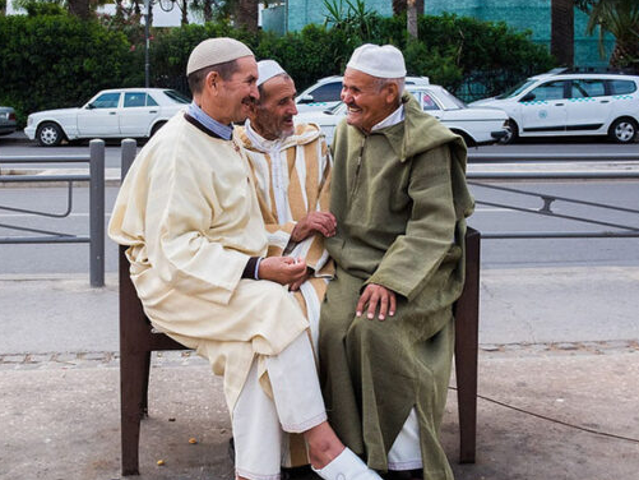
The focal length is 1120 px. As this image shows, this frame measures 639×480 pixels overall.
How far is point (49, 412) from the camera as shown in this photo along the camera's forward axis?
4.76 m

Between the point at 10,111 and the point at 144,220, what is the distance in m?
26.4

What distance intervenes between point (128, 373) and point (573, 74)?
23.4 metres

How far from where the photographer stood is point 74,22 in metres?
31.5

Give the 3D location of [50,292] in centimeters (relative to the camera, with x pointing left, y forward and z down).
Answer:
(180, 742, 35)

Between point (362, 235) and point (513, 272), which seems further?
point (513, 272)

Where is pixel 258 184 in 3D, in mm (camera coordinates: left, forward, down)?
(237, 4305, -214)

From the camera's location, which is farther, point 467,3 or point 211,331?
point 467,3

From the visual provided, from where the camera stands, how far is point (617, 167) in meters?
19.6

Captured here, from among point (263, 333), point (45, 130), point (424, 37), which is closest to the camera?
point (263, 333)

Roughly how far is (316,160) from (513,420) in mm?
1405

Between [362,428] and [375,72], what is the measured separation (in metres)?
1.28

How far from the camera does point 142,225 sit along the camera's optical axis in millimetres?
3976

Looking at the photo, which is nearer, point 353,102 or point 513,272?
point 353,102

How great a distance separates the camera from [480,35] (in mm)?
32679

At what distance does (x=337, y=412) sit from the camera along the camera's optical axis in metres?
3.79

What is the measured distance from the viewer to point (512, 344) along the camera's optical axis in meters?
6.09

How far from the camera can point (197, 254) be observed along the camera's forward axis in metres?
3.77

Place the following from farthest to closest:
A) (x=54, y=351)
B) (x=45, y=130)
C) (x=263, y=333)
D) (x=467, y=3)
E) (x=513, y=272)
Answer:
(x=467, y=3)
(x=45, y=130)
(x=513, y=272)
(x=54, y=351)
(x=263, y=333)

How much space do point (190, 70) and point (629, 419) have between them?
7.70 feet

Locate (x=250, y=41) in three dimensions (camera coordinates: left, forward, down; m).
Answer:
(1.94, 31.45, -5.58)

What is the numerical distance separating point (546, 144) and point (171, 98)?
8816 millimetres

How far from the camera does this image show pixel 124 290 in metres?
3.99
